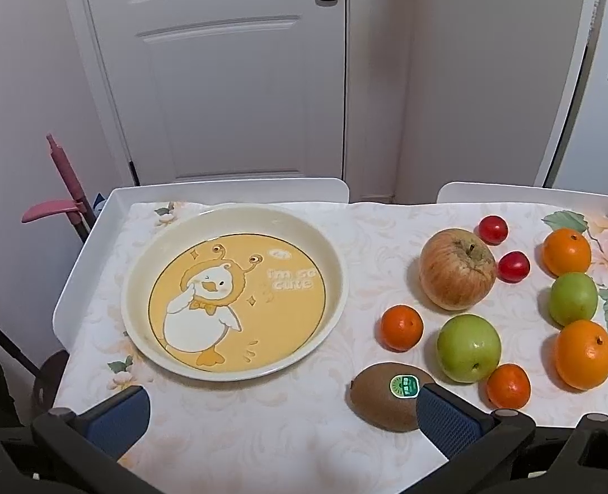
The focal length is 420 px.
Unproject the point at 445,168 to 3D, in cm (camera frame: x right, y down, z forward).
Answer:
(33.6, -19.1, 94.8)

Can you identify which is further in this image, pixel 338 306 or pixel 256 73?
pixel 256 73

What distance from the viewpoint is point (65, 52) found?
1.007 m

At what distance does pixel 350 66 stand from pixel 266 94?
0.275 m

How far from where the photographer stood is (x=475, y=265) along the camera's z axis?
0.332 metres

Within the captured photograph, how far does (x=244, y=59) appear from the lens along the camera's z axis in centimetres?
117.1

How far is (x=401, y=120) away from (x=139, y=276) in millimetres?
1163

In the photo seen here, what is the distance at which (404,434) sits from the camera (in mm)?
282

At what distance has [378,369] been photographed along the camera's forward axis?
0.951 feet

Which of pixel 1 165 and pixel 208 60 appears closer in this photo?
pixel 1 165

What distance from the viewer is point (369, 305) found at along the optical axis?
14.62 inches

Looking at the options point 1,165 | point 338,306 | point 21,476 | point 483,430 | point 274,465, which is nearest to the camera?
point 21,476

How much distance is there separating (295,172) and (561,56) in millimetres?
1115

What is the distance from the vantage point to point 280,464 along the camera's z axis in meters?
0.268

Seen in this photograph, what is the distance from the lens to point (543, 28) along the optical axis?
17.60 inches

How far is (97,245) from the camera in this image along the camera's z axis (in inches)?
15.67

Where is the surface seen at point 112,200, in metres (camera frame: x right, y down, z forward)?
(-0.218, -0.057, 0.444)

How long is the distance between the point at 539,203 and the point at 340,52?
0.894 m

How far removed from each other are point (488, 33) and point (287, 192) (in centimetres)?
50.2

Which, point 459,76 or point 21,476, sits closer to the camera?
point 21,476

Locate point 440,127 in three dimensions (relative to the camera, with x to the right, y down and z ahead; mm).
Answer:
(334, -296, 960)

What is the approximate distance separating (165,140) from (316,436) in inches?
50.54

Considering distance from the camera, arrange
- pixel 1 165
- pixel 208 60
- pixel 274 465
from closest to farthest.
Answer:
pixel 274 465 < pixel 1 165 < pixel 208 60
